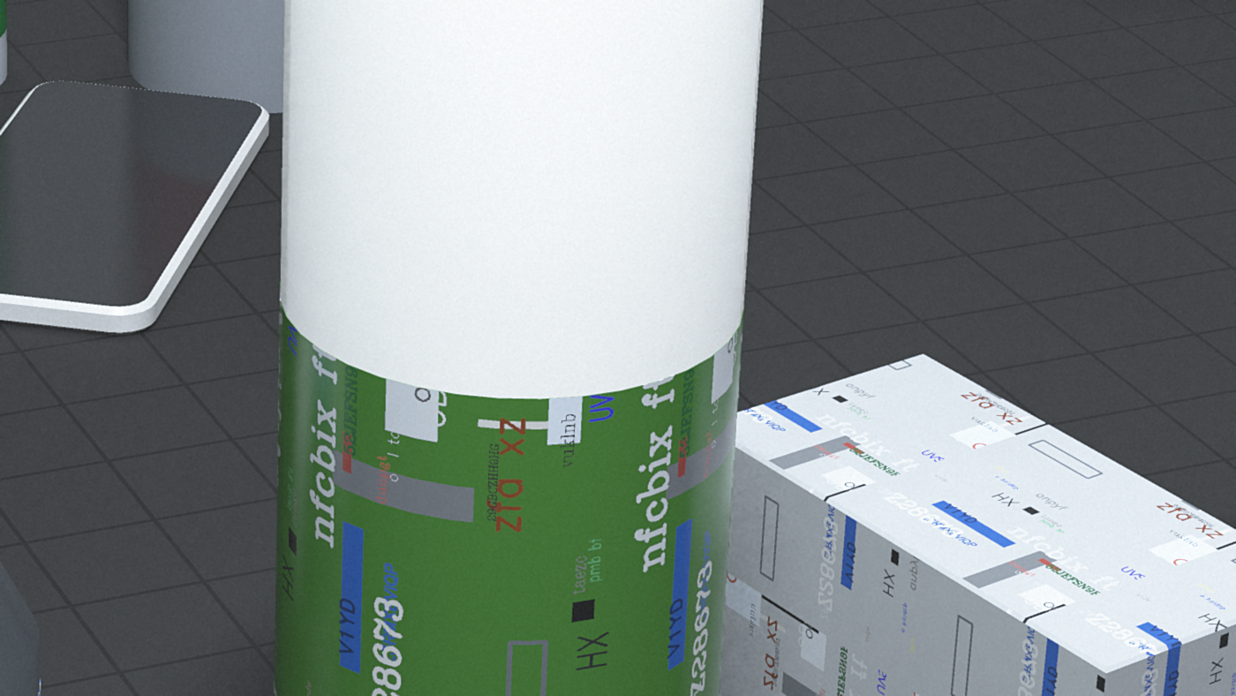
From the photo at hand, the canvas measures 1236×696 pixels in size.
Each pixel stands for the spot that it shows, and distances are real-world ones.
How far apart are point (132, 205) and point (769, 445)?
312 millimetres

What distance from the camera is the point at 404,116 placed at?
0.798 metres

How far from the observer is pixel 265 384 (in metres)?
1.164

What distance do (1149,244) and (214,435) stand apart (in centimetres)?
28.8

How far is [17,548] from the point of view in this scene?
1.079m

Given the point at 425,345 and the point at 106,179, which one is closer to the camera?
the point at 425,345

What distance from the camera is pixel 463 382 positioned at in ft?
2.677

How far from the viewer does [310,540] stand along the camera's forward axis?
2.791ft

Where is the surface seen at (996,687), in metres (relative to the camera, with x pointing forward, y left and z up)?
(0.933, -0.078, -0.070)

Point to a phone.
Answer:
(112, 199)

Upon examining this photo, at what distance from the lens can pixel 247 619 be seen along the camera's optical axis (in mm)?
1053

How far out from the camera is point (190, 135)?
1.286 meters

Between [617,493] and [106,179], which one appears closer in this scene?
[617,493]

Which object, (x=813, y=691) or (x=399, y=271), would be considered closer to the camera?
(x=399, y=271)

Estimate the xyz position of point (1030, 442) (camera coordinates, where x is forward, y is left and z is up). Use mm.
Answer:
(993, -91, -21)

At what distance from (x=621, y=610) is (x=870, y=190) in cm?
46.6

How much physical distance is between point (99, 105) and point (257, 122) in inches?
1.84

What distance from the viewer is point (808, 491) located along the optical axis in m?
0.968
